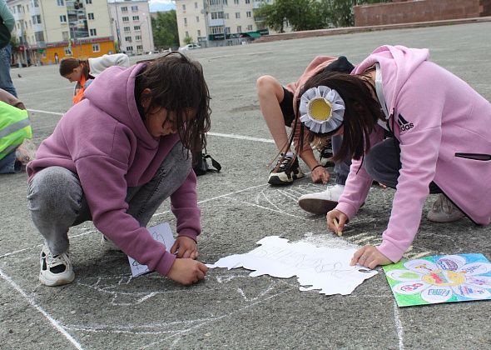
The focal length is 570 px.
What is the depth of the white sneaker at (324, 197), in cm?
279.9
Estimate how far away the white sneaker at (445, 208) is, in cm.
254.5
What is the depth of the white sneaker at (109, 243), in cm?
262.3
